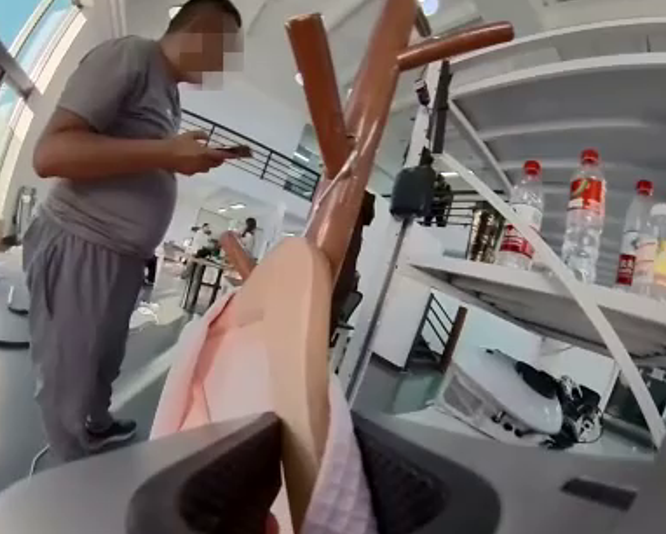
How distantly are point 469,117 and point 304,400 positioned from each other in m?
0.756

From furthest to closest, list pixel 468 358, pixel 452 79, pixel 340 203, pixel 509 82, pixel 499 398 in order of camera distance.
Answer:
pixel 468 358, pixel 499 398, pixel 452 79, pixel 509 82, pixel 340 203

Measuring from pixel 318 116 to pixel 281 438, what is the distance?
167mm

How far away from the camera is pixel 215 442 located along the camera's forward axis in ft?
0.228

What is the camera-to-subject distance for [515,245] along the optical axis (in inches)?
15.51

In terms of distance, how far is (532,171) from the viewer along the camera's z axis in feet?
1.380

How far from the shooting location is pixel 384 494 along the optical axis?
75 mm

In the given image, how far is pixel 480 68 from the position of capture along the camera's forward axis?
47.7 cm

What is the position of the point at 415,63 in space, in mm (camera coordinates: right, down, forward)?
(64, -153, 171)

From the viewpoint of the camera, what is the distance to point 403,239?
0.510 m

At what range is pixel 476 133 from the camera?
636mm

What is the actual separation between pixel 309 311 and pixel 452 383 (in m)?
0.875

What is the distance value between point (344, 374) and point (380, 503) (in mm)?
437

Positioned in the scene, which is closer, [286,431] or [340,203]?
[286,431]

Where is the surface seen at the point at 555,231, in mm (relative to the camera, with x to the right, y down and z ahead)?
(953, -168, 962)

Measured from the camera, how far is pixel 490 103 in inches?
20.46

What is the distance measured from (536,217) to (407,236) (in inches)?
9.24

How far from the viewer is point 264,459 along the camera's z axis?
8.5 centimetres

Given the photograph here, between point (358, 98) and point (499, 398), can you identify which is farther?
point (499, 398)

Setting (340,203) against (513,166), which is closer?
(340,203)

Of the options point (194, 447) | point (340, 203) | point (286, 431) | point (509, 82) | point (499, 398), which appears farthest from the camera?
point (499, 398)

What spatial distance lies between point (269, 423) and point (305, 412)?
1.5 centimetres

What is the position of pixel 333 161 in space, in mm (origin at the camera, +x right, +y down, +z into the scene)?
(1, -65, 158)
